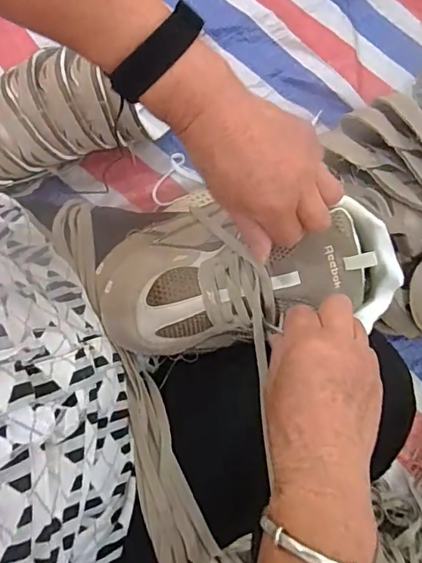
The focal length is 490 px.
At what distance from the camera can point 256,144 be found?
0.302m

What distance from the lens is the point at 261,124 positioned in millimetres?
302

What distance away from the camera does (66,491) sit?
301mm

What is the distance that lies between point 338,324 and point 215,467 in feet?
0.624

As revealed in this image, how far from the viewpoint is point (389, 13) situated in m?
0.870

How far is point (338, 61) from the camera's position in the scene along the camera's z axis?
2.791ft

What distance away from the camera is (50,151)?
2.391 feet

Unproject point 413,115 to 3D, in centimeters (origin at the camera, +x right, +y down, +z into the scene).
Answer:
(25.6, -21.1, 57.3)

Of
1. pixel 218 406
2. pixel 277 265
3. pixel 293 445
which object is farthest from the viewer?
pixel 218 406

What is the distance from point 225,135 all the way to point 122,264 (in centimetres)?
15.1

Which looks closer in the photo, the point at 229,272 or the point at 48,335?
the point at 48,335

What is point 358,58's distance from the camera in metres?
0.847

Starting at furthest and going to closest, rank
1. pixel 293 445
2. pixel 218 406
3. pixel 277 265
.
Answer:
pixel 218 406 > pixel 277 265 > pixel 293 445

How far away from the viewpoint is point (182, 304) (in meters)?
0.384

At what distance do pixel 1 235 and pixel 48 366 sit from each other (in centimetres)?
14.2

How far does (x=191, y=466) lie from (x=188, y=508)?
5.4cm

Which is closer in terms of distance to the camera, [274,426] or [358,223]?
[274,426]

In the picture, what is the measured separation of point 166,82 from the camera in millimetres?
275

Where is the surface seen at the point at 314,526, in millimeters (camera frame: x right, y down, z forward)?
(55, 120, 283)

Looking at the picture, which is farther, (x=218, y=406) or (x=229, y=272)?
(x=218, y=406)

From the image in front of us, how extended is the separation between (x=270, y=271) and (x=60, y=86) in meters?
0.491

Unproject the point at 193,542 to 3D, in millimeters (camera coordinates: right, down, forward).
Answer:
(-11, 178, 399)

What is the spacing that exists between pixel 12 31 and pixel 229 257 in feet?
2.601
